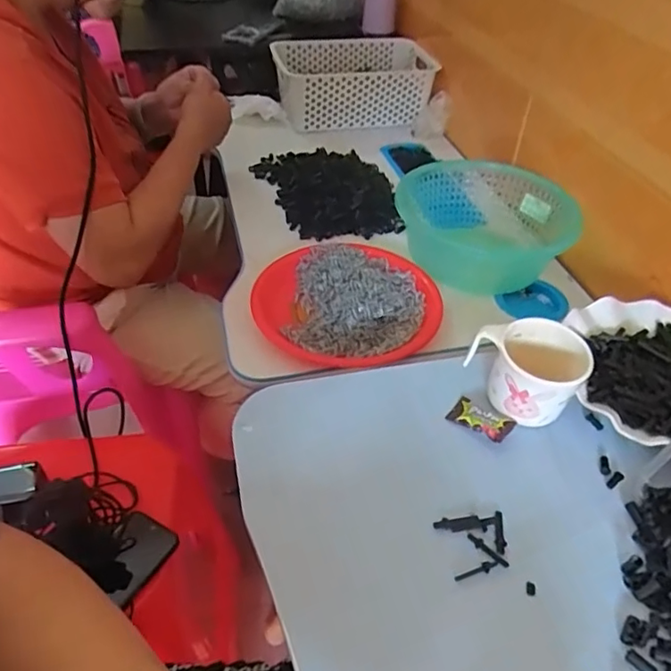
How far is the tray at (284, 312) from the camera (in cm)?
69.5
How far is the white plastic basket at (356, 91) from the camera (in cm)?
110.8
